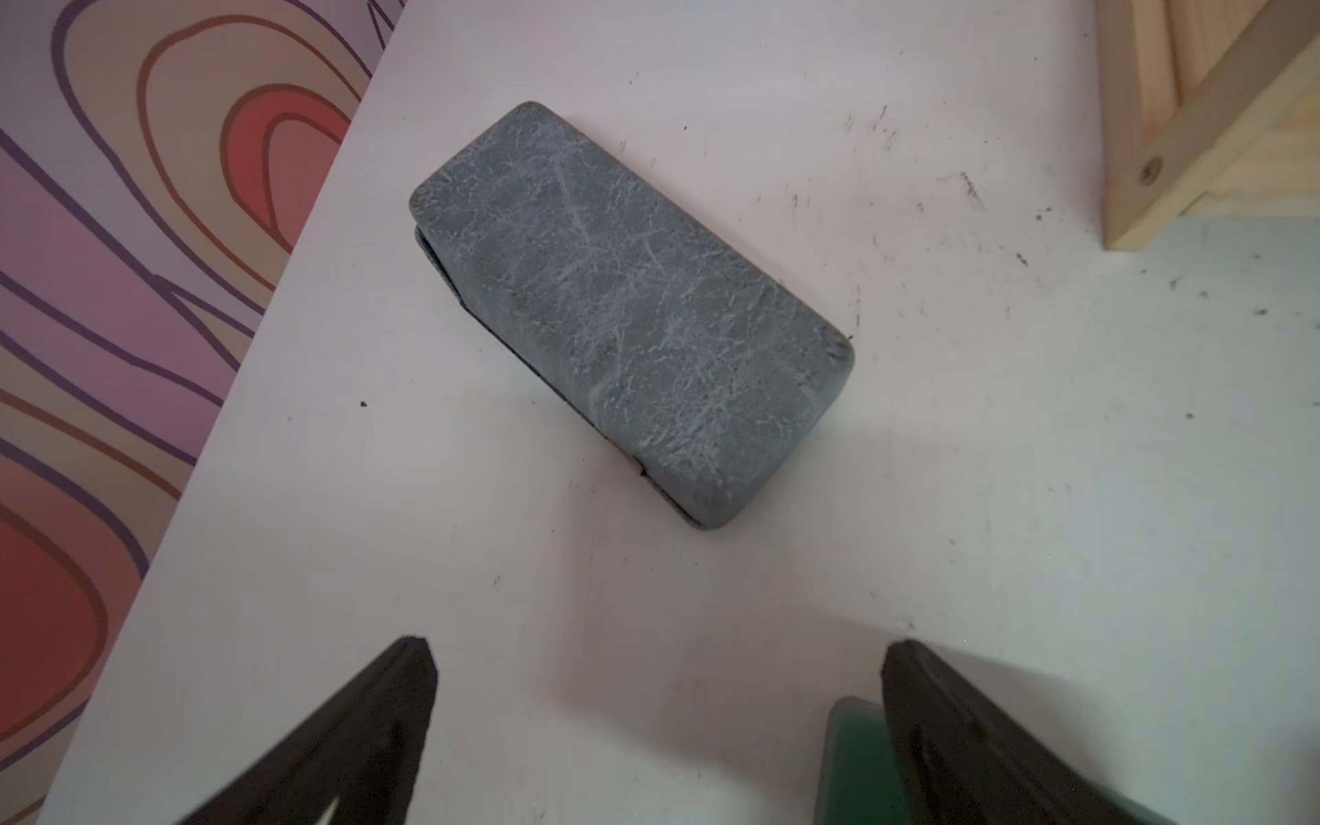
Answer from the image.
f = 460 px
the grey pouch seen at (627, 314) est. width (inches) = 2.8
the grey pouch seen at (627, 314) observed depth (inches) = 5.6
